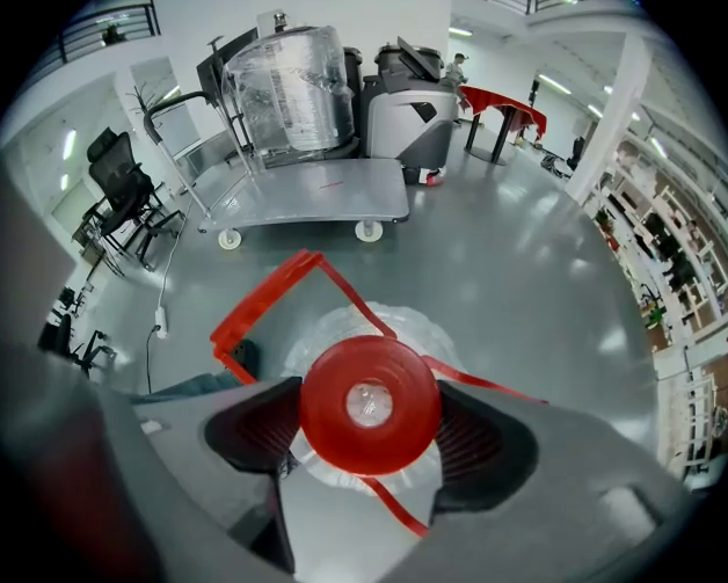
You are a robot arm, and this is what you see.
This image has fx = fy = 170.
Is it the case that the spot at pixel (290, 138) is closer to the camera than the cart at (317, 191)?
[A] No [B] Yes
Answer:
A
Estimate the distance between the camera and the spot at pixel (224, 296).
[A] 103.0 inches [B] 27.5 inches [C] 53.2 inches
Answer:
B
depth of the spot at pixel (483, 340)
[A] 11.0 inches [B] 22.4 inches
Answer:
B
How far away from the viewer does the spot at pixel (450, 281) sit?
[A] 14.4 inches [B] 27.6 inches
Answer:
B
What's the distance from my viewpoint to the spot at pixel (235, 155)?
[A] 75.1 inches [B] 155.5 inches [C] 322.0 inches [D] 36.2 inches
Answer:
A
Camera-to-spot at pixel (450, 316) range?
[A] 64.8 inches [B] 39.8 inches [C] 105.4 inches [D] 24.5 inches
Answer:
D
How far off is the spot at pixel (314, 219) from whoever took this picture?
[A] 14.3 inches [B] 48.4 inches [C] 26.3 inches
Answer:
C
